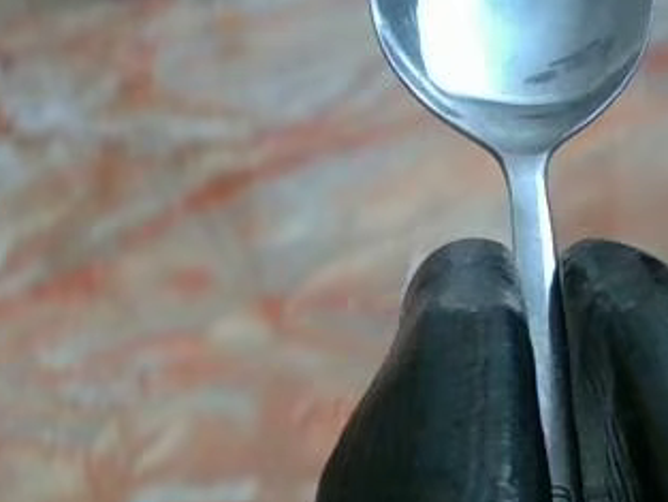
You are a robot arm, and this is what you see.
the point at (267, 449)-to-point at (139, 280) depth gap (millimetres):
104
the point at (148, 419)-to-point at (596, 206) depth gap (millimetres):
49
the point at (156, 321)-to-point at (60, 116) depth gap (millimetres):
232
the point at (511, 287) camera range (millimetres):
89
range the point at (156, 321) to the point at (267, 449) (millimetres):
92
